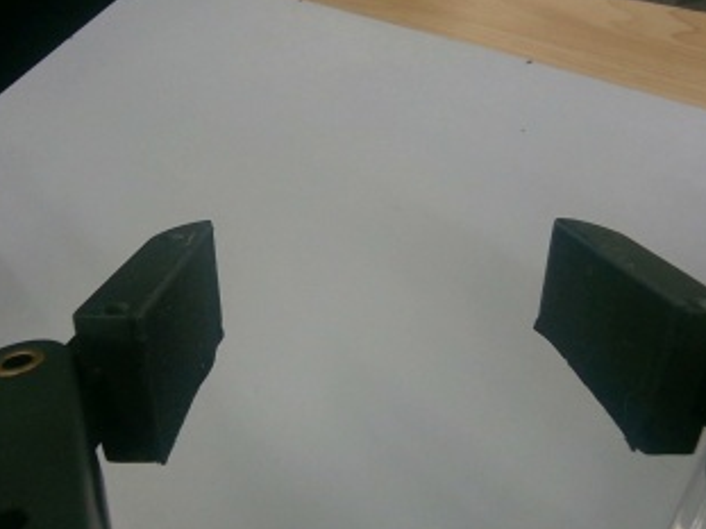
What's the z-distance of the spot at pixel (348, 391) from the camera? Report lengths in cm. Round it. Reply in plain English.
It's 23 cm away.

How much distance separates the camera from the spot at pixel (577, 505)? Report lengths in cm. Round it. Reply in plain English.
That's 18 cm.

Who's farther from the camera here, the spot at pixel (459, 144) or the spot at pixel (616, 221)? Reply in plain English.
Looks like the spot at pixel (459, 144).

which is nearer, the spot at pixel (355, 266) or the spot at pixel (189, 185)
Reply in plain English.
The nearer one is the spot at pixel (355, 266).

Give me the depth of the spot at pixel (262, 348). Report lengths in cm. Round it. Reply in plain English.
That's 25 cm.

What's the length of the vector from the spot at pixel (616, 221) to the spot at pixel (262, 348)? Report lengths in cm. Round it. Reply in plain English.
My estimate is 18 cm.

